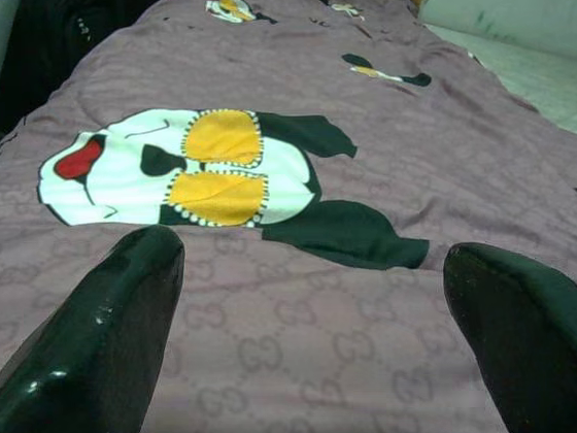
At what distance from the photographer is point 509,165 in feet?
1.366

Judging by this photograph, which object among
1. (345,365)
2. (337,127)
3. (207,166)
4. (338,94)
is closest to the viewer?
(345,365)

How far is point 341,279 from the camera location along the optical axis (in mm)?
199

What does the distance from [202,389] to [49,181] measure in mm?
196

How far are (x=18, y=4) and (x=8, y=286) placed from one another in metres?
0.779

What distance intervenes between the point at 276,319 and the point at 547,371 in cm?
11.3

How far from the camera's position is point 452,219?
29.8 cm

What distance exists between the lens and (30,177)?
0.277m

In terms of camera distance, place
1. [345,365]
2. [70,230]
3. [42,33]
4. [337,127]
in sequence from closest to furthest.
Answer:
[345,365], [70,230], [337,127], [42,33]

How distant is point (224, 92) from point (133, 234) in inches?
15.07

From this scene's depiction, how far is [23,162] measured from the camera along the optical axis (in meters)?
0.297

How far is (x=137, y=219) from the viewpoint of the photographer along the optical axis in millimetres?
240

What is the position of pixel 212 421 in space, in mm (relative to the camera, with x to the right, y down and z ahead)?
(-25, 68, 140)

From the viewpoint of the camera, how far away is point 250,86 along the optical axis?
0.481 m

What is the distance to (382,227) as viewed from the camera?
10.60 inches

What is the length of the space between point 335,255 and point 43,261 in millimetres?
138

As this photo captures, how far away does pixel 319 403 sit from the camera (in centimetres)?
14.9

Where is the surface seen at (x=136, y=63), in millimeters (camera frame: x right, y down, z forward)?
(-168, -169, 470)

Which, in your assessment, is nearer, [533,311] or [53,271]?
[533,311]

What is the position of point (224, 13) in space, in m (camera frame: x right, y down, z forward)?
(-0.115, -0.363, 0.762)

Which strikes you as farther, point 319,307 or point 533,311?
point 319,307

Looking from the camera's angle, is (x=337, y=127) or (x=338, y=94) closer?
(x=337, y=127)

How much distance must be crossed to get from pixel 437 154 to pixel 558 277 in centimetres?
35.6
